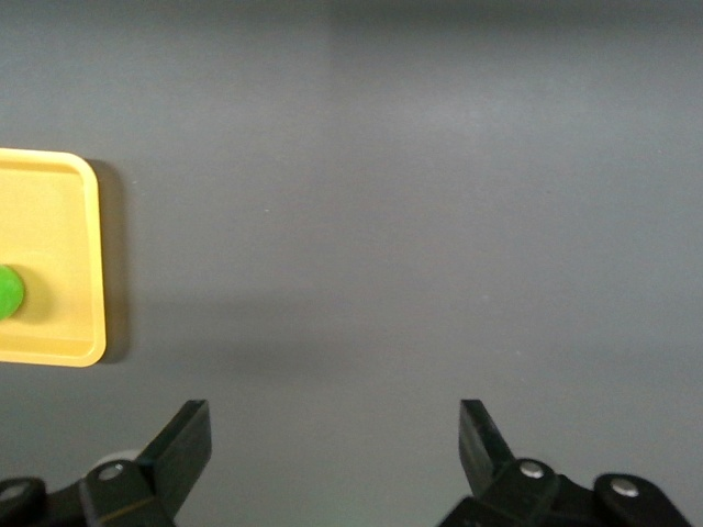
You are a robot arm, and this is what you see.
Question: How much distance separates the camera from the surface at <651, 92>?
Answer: About 0.478 m.

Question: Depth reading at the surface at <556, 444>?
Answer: About 0.569 m.

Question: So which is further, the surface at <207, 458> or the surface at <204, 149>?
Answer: The surface at <204, 149>.

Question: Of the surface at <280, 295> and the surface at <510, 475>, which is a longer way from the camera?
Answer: The surface at <280, 295>.

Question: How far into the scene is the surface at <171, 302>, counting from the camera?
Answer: About 0.548 m.

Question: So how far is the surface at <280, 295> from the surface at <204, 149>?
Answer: About 0.200 m.

